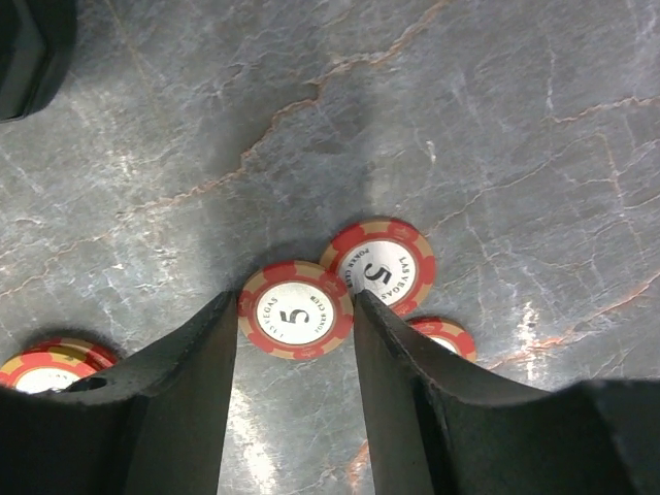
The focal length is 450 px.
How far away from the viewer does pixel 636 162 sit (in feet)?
0.48

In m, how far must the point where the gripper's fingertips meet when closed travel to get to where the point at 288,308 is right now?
0.004

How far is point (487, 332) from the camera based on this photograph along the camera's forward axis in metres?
0.17

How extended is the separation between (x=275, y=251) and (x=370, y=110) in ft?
0.17

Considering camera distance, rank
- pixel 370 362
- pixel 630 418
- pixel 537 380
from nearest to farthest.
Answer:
pixel 630 418 → pixel 370 362 → pixel 537 380

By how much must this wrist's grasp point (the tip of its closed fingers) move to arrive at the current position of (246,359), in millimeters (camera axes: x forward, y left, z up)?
(14, 19, -24)

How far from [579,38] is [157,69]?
116 millimetres

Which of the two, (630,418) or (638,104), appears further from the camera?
(638,104)

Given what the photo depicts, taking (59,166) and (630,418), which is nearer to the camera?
(630,418)

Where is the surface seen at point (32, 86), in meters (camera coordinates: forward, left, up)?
(0.083, 0.058, 0.032)

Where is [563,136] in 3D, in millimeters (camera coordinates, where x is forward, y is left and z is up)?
(140, -71, 34)

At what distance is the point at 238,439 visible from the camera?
7.14 inches

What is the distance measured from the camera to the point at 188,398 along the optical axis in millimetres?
82

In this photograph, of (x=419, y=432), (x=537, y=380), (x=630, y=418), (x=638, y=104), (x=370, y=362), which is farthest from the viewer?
(x=537, y=380)

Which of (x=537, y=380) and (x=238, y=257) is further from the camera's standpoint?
(x=537, y=380)

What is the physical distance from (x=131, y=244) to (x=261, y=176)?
0.05 m

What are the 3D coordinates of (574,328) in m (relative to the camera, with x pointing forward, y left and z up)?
(0.176, -0.093, -0.031)

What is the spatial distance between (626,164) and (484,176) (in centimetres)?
4.6

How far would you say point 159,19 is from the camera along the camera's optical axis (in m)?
0.11

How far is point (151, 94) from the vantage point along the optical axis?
119 mm

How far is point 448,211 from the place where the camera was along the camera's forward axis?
0.480 ft

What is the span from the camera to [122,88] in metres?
0.12

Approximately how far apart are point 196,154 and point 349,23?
5.5 cm

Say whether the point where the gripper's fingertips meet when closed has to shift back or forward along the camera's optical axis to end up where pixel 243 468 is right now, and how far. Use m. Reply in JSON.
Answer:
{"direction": "forward", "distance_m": 0.041}

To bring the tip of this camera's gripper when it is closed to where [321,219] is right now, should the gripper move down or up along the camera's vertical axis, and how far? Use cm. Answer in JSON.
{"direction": "up", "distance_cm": 2.6}

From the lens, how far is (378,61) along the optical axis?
0.403 feet

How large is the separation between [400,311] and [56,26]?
0.414 ft
